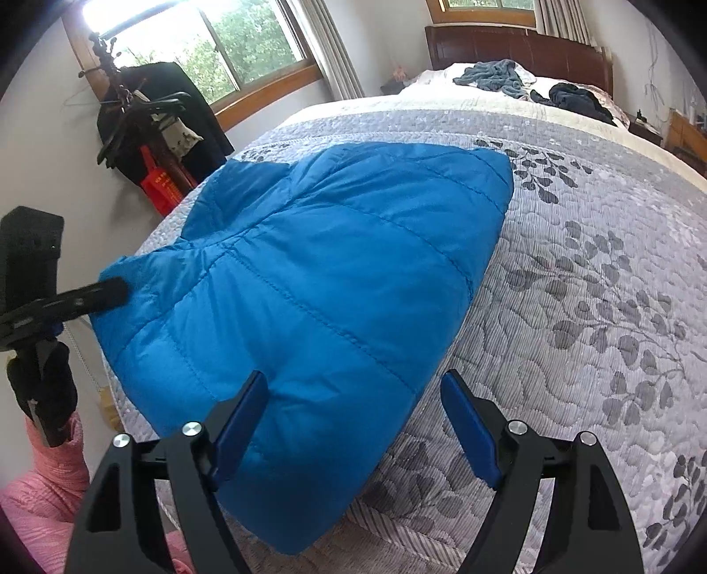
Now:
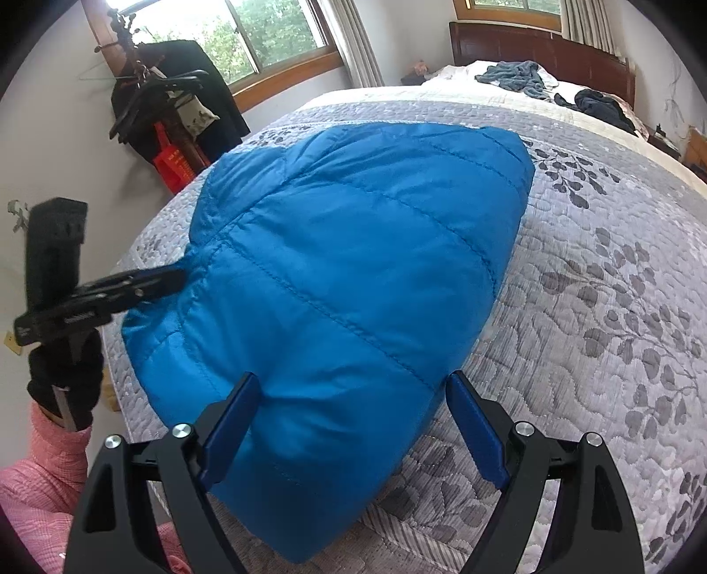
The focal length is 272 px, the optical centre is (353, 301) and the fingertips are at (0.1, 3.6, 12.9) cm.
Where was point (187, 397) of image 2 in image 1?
[178, 400]
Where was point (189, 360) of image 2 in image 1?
[182, 364]
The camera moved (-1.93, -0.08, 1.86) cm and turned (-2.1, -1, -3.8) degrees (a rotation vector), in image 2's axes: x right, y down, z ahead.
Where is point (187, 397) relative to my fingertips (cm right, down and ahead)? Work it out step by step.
In image 1: (178, 400)
Lens distortion: too large to triangulate
Depth ≈ 12.8 cm
Right of the camera ≈ -9.6 cm
Down from the camera ≈ 5.5 cm
Offset = (right, down, depth) - fingertips = (-9.6, 5.5, 12.8) - (0.1, 3.6, 12.9) = (-9.7, 1.9, -0.1) cm
Is that point where the fingertips would close? no
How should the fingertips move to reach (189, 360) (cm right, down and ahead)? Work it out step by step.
In image 1: (182, 364)
Lens distortion: too large to triangulate
Depth ≈ 14.0 cm
Right of the camera ≈ -9.9 cm
Down from the camera ≈ 3.6 cm
Offset = (right, down, depth) - fingertips = (-9.9, 3.6, 14.0) - (0.1, 3.6, 12.9) = (-10.0, 0.0, 1.1) cm
Is that point where the fingertips would close? no
